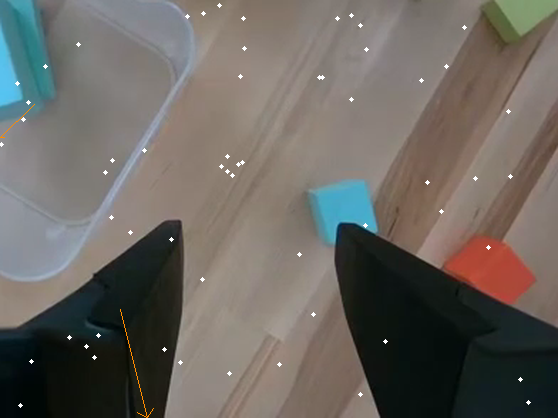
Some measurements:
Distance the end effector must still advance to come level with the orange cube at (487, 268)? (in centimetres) 12.8 cm
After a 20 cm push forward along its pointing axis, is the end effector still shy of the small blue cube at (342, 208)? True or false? False
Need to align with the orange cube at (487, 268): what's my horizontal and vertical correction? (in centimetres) 13.4 cm right, 8.7 cm down
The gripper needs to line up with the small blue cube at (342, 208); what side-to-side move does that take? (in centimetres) 5.1 cm right
